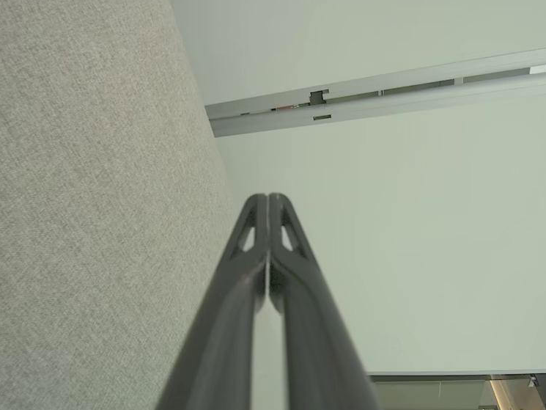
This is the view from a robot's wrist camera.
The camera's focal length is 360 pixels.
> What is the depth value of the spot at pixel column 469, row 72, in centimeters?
The camera is 64.7 cm from the spot at pixel column 469, row 72.
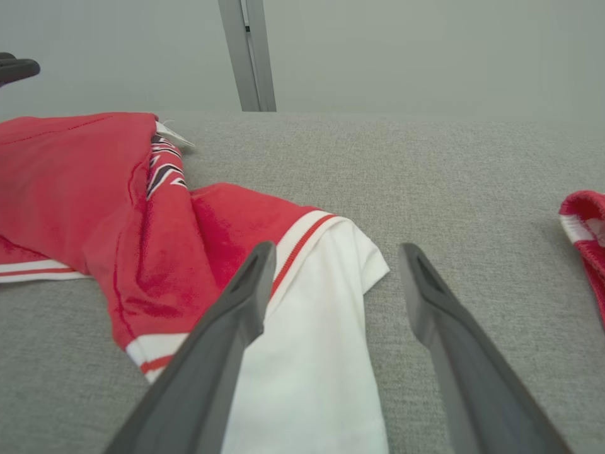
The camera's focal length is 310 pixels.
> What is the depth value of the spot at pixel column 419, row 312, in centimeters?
The camera is 8.3 cm from the spot at pixel column 419, row 312.
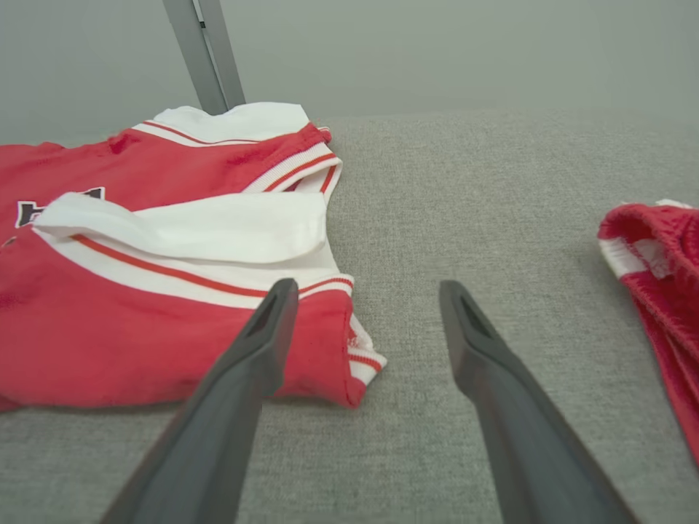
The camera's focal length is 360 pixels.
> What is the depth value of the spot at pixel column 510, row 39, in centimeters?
The camera is 52.3 cm from the spot at pixel column 510, row 39.
